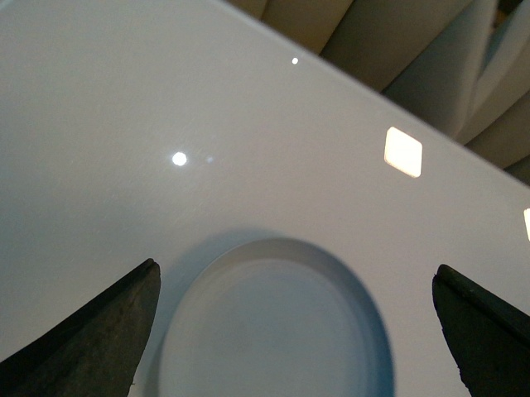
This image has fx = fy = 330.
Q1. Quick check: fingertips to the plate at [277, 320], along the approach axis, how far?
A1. I'd say 11.3 cm.

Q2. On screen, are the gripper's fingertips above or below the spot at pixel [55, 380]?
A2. The gripper's fingertips appear above the spot at pixel [55, 380] in the shot.

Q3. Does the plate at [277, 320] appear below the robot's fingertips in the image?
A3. Yes.

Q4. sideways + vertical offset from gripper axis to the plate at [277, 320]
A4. Go 0.2 cm to the right and 15.5 cm down.

